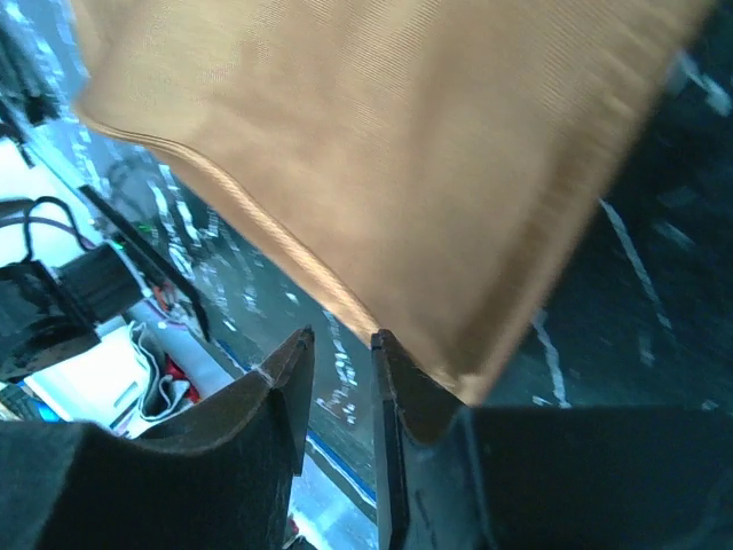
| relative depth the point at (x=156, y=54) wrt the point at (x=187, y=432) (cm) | 10 |
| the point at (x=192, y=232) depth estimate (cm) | 30 |
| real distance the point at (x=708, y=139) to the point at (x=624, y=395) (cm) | 7 |
